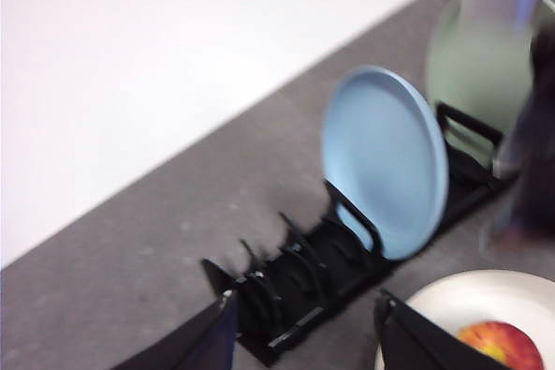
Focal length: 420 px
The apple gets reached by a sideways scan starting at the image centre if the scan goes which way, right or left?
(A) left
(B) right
(B) right
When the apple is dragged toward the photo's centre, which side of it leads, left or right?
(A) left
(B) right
(A) left
